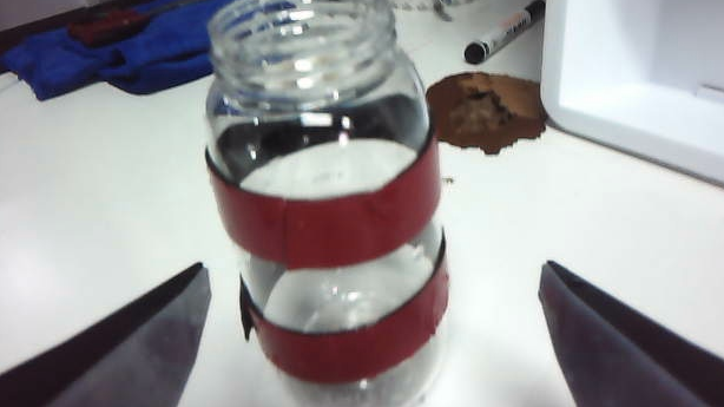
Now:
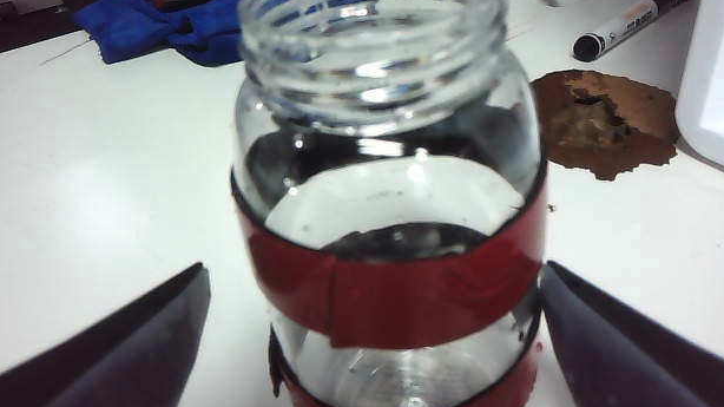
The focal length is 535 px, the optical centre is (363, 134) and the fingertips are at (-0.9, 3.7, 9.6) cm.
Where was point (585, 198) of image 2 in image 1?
[477, 171]
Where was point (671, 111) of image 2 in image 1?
[542, 97]
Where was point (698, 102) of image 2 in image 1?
[555, 85]
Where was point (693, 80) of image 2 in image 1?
[549, 68]
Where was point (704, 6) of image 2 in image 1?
[548, 6]
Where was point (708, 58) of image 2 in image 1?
[554, 48]
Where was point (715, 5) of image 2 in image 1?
[552, 5]
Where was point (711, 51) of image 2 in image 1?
[555, 42]
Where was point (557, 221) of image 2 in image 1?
[455, 189]
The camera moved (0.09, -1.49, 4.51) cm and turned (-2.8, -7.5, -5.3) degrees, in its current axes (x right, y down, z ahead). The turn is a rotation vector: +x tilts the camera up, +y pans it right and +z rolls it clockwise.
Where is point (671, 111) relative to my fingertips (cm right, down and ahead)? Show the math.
In image 1: (542, 97)
Lens distortion: small
With the camera's turn undone = (542, 97) rotated by (2.8, 7.5, 5.3) degrees = (629, 89)
Shift in x = 629 - 671 = -42 px
Pixels from centre = 629 - 363 = 266 px
Depth = (focal length * move right - pixels from centre * move ahead) / shift = (535 * 0.09 - 266 * 4.51) / (-42) = (48.15 - 1199.66) / (-42) = -1151.51 / (-42) = 27.4 cm
Right of the camera ~ 15.6 cm
Down from the camera ~ -1.2 cm
Offset = (right, down, depth) - fingertips = (15.6, -1.2, 27.4) - (-0.9, 3.7, 9.6) = (16.5, -4.9, 17.8) cm
Between the fingers? no
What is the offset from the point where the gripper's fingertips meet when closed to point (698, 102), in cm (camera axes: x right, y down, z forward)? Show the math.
In image 1: (555, 85)
Lens distortion: small
With the camera's turn undone = (555, 85) rotated by (2.8, 7.5, 5.3) degrees = (645, 77)
Shift in x = 645 - 698 = -53 px
Pixels from centre = 645 - 363 = 282 px
Depth = (focal length * move right - pixels from centre * move ahead) / shift = (535 * 0.09 - 282 * 4.51) / (-53) = (48.15 - 1271.82) / (-53) = -1223.67 / (-53) = 23.1 cm
Right of the camera = (x - centre x) * depth / focal length = (698 - 363) * 23.1 / 535 = 14.5 cm
Down from the camera = (y - centre y) * depth / focal length = (102 - 134) * 23.1 / 535 = -1.4 cm
Offset = (right, down, depth) - fingertips = (14.5, -1.4, 23.1) - (-0.9, 3.7, 9.6) = (15.4, -5.1, 13.5) cm
Between the fingers? no
